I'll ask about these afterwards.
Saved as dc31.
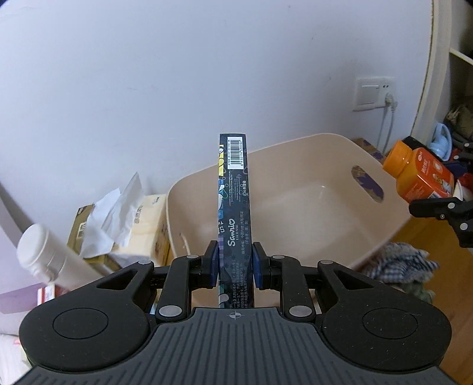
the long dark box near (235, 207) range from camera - 14.0 centimeters
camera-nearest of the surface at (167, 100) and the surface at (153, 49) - the surface at (153, 49)
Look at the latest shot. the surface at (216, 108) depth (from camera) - 33.9 centimeters
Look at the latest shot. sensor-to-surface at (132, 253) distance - 29.7 centimeters
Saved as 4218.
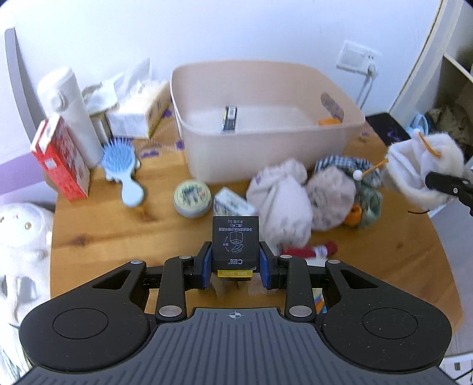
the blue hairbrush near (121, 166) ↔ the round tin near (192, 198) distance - 13.3 centimeters
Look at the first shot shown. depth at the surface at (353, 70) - 34.8 centimeters
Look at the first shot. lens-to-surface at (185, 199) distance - 30.1 centimeters
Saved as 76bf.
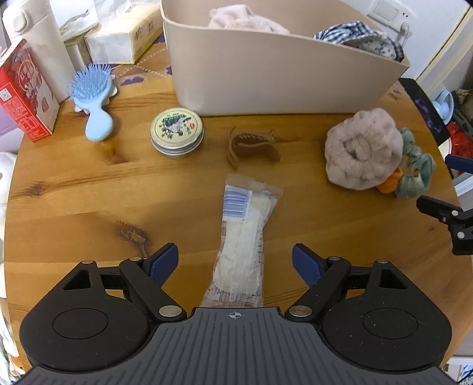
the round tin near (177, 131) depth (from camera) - 20.2 centimeters
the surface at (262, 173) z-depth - 22.0 centimeters
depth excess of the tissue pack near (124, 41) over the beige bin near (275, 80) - 3.6 centimeters
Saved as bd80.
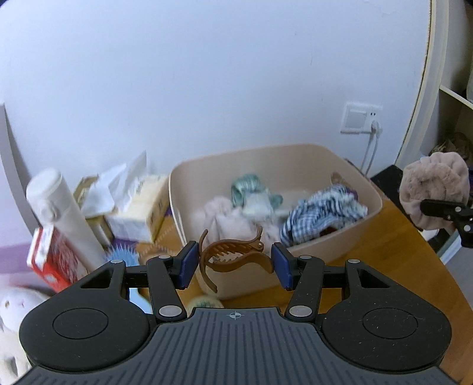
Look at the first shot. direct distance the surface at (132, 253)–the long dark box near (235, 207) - 23.3 centimeters
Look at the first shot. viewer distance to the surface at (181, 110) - 32.4 centimeters
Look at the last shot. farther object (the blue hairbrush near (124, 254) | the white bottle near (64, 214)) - the blue hairbrush
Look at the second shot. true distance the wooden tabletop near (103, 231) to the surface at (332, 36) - 65.2 centimeters
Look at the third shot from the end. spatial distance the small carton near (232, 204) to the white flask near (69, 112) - 26.7 centimeters
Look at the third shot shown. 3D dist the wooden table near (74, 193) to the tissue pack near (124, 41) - 20.7 centimeters
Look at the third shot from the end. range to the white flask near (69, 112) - 23.4 centimeters
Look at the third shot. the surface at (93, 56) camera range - 23.9 centimeters
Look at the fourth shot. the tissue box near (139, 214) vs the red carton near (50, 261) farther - the tissue box
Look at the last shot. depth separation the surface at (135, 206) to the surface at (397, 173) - 33.2 centimeters
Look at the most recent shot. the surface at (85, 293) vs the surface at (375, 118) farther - the surface at (375, 118)
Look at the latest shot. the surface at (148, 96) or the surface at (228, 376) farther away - the surface at (148, 96)
